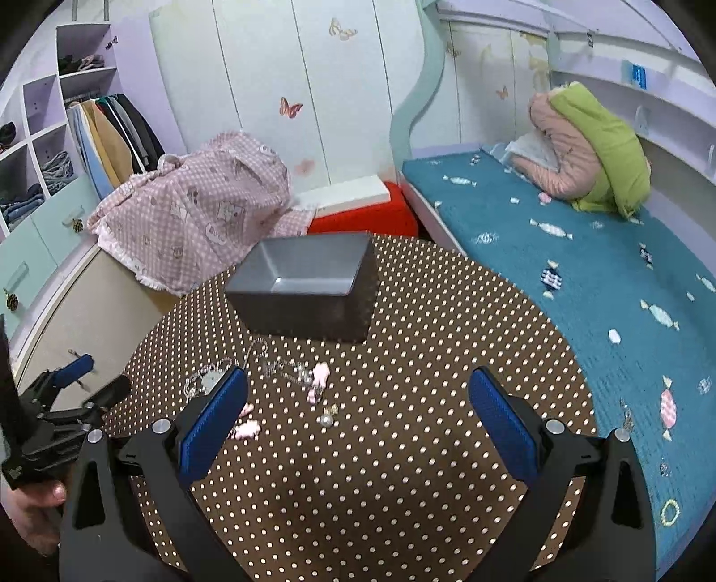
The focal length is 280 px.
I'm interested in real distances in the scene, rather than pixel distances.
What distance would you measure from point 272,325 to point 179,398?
14.5cm

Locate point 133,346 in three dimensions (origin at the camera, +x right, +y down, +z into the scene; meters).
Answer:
(-0.876, 0.214, 0.802)

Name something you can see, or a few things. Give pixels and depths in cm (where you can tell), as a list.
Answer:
- grey metal box [308,280]: 34.9 cm
- pale pendant [207,381]
- blue cover [581,269]: 62.7 cm
- round brown dotted table [425,358]: 24.1 cm

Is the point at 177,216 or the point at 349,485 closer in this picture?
the point at 349,485

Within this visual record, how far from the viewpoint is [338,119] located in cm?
124.7

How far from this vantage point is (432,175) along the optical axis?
122.8cm

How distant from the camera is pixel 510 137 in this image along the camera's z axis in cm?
133.3

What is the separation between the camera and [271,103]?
3.712 ft

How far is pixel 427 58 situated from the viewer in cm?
102.0

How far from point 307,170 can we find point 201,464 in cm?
155.1

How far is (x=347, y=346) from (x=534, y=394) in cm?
18.1

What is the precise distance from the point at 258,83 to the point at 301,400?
1.48m

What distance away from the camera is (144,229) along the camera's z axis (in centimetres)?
71.4

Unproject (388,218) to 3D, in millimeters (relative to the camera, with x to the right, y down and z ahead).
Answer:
(147, -349, 1287)

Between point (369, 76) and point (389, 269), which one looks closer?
point (389, 269)

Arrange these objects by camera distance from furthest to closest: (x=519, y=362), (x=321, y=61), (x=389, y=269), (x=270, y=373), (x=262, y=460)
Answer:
(x=321, y=61) > (x=389, y=269) > (x=270, y=373) > (x=519, y=362) > (x=262, y=460)

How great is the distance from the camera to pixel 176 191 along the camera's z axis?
26.18 inches

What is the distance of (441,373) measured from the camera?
22.7cm
